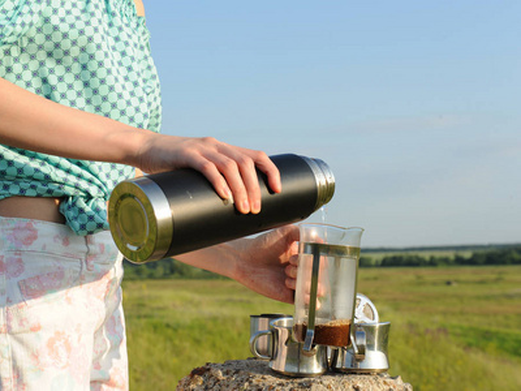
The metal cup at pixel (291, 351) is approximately 3 inches in width.
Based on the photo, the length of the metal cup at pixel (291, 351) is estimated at 4 inches.
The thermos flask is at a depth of 33 inches.
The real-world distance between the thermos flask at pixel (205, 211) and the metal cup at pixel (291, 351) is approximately 16 inches.
